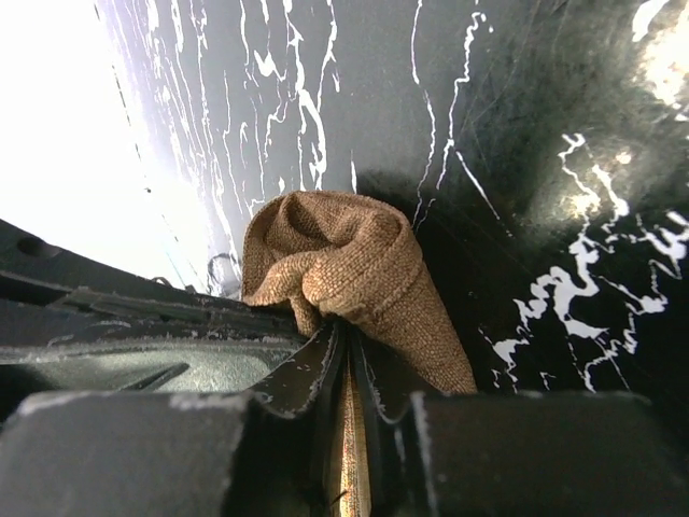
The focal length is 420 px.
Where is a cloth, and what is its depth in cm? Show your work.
Position in the image: (338, 253)
Opposite edges: (355, 325), (401, 212)
Apparent size = √((401 - 355)² + (325 - 212)²) = 122 px
Physical size ≈ 3.1 cm
Depth = focal length · physical size / apparent size = 420 · 3.1 / 122 = 10.7 cm
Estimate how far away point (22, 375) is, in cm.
10.7
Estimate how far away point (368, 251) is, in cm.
9.8
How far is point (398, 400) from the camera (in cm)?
7.2
